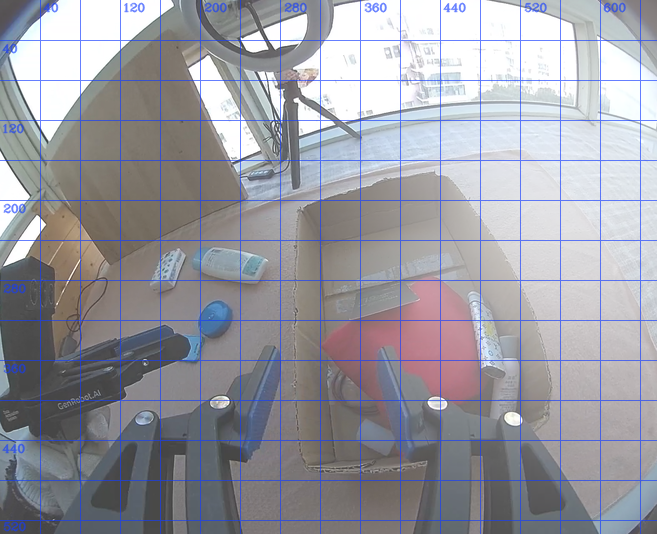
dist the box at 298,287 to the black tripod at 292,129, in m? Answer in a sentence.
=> A string stretched from the box at 298,287 to the black tripod at 292,129 would measure 0.324 meters.
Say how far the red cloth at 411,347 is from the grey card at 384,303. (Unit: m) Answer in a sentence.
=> The Euclidean distance from the red cloth at 411,347 to the grey card at 384,303 measures 0.040 meters.
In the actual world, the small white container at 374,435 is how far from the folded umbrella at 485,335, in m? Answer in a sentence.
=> The small white container at 374,435 and the folded umbrella at 485,335 sit about 0.111 meters from each other.
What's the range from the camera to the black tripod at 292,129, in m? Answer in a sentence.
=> The distance between the camera and the black tripod at 292,129 comes out to 0.415 meters.
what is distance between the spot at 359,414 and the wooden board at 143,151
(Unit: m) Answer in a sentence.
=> Between the spot at 359,414 and the wooden board at 143,151, the distance is 0.601 meters.
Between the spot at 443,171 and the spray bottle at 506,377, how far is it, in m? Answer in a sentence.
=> The distance from the spray bottle at 506,377 to the spot at 443,171 is 0.318 meters.
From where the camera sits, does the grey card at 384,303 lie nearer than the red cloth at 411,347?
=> nope
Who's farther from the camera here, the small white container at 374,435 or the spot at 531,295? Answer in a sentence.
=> Between the spot at 531,295 and the small white container at 374,435, the one that lies farther from the camera is the spot at 531,295.
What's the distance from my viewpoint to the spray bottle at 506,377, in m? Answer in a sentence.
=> In this image, the depth of the spray bottle at 506,377 is roughly 0.144 meters.
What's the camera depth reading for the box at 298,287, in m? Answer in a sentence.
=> From where the picture was taken, the box at 298,287 is about 0.224 meters away.
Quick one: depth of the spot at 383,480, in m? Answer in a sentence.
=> The z-distance from the camera to the spot at 383,480 is 0.152 meters.
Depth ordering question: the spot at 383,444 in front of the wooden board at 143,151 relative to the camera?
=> yep
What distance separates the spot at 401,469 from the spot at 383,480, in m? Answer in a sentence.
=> The segment joining the spot at 401,469 and the spot at 383,480 has a length of 0.069 meters.
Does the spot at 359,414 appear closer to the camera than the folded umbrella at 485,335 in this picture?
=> nope
